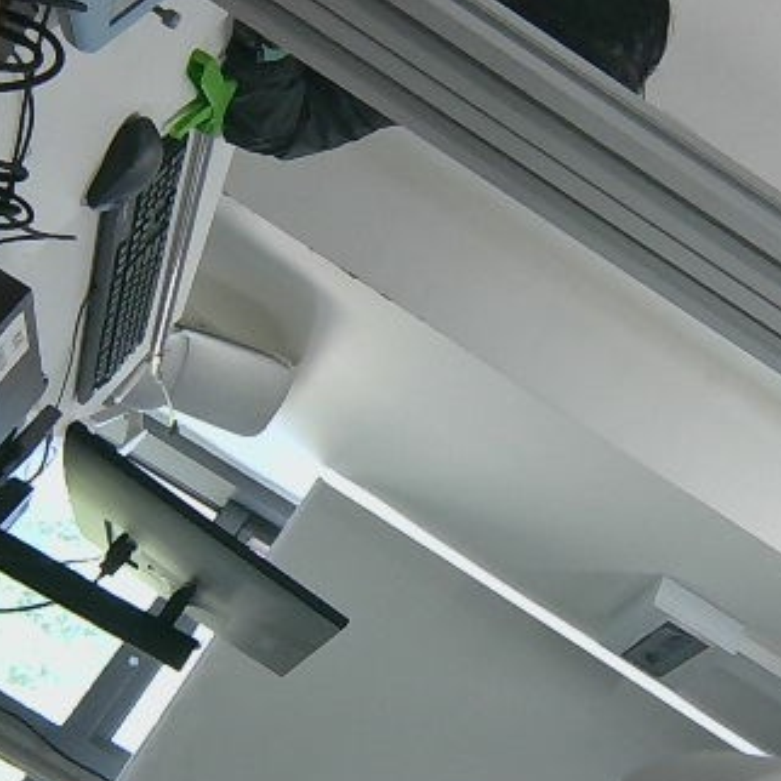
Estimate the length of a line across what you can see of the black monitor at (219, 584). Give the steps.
Real size ≈ 31.3 cm
Opposite edges: (64, 470), (310, 651)
Apparent size = √((310 - 64)² + (651 - 470)²) = 305 px
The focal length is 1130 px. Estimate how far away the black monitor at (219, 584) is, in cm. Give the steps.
Depth = focal length × real size / apparent size = 1130 × 31.3 / 305 = 116.0 cm
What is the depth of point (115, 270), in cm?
128.7
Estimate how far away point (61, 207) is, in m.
1.090
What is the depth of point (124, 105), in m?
1.078
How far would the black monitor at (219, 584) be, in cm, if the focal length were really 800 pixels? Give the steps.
Depth = focal length × real size / apparent size = 800 × 31.3 / 305 = 82.1 cm
